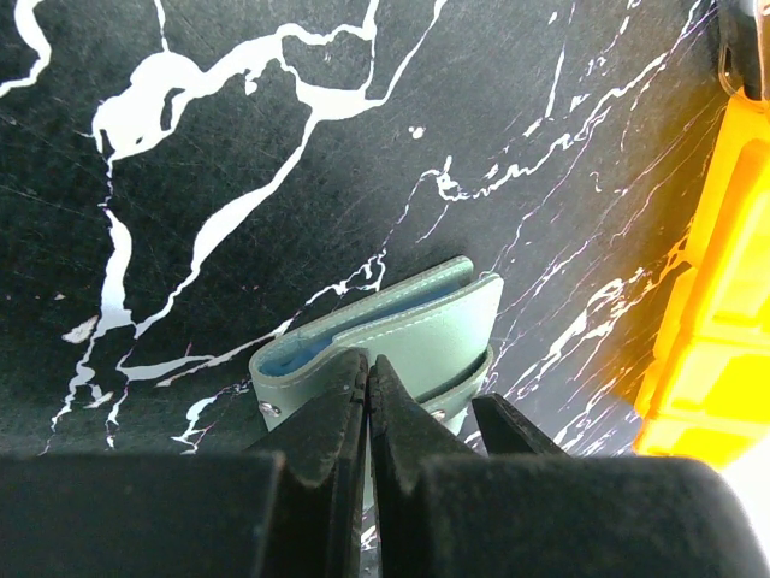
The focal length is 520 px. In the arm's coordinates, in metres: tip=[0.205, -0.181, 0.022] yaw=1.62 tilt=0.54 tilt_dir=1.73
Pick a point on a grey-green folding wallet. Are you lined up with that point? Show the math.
Grey-green folding wallet: at (422, 322)
Where the gripper would land: (348, 333)
Offset right in the picture ≈ 0.019 m
Offset up in the picture ≈ 0.003 m
Picture right, in the arm's axes = (cos(yaw), sin(yaw)) = (cos(1.62), sin(1.62)) = (-0.049, 0.999)
Picture up, in the arm's axes = (-sin(yaw), cos(yaw)) = (-0.999, -0.049)
Move = offset right × picture right + offset up × picture up = 0.019 × (-0.049, 0.999) + 0.003 × (-0.999, -0.049) = (-0.004, 0.019) m
Goal = tip + move = (0.205, -0.181) + (-0.004, 0.019) = (0.201, -0.162) m
Distance to move = √((-0.004)² + 0.019²) = 0.019 m
Lined up (within 0.02 m)? 0.019 < 0.02, so yes
